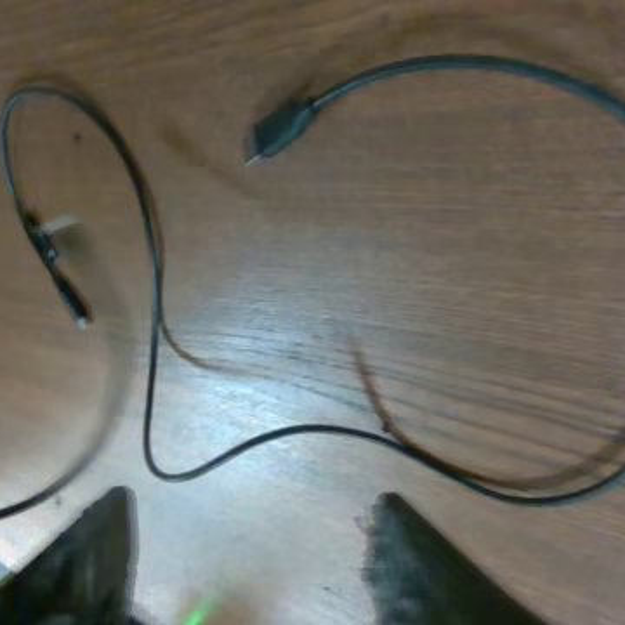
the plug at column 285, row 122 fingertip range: 7.1 in
